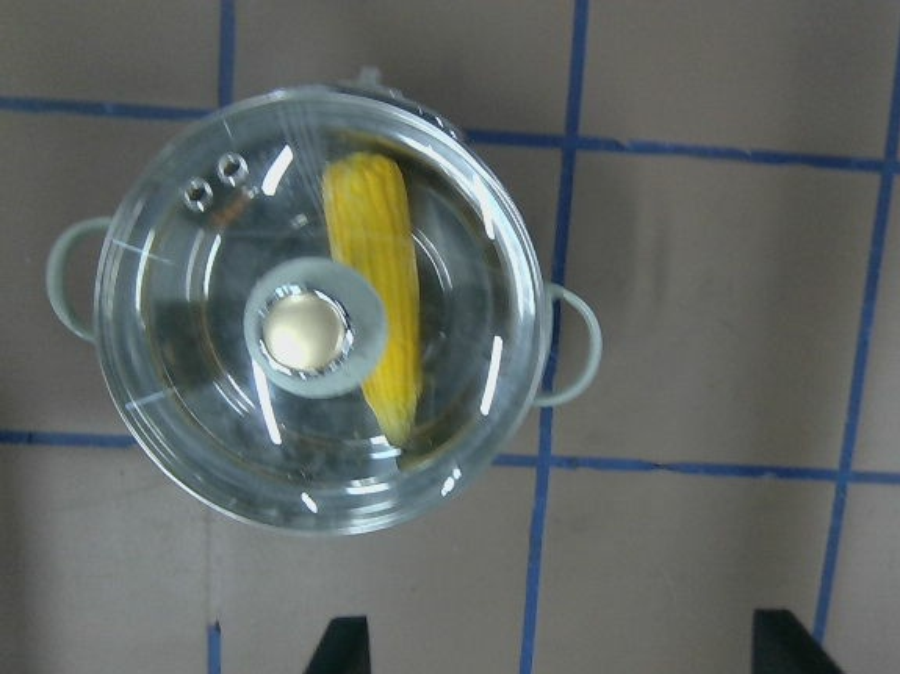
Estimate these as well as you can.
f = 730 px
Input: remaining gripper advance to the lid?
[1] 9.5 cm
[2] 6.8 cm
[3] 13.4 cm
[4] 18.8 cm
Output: 4
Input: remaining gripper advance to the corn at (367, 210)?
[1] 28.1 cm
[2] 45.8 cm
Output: 1
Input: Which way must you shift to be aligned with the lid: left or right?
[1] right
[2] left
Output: 2
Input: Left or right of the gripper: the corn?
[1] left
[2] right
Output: 1
